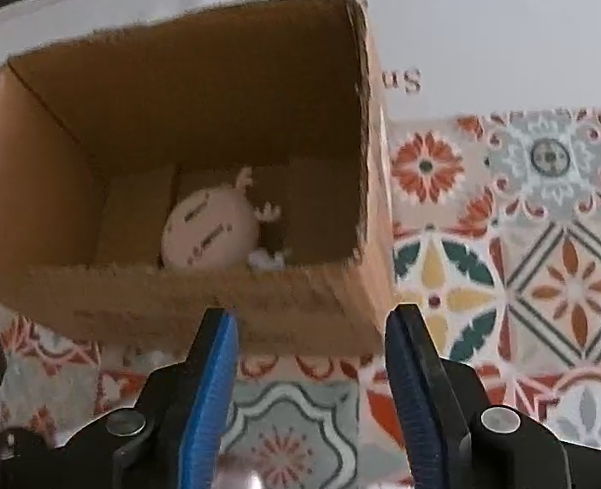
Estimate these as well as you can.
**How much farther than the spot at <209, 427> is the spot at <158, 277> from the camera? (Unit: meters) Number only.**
0.108

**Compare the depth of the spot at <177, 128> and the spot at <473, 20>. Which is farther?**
spot at <473, 20>

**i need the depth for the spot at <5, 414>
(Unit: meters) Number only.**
0.352

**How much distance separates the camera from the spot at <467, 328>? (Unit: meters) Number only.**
0.306

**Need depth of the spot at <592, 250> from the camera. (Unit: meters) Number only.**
0.303

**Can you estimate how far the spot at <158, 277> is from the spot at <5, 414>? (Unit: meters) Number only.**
0.267

